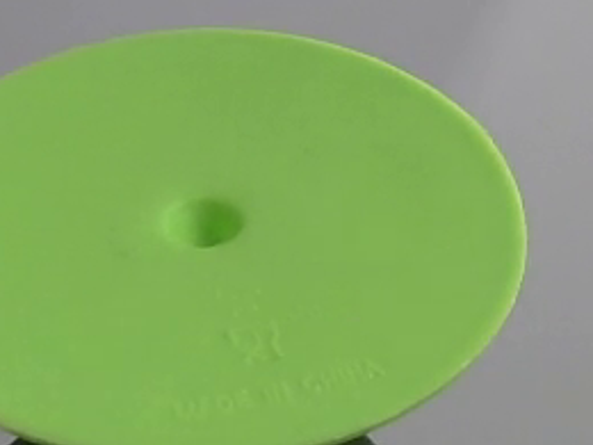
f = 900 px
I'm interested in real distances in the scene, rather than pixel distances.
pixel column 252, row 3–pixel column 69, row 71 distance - 58.4cm
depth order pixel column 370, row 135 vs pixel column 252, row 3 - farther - Pixel column 252, row 3
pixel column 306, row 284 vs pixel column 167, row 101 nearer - Pixel column 306, row 284
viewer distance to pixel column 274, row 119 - 11.9cm
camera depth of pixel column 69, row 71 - 12.5cm
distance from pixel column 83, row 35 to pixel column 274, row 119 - 61.1cm
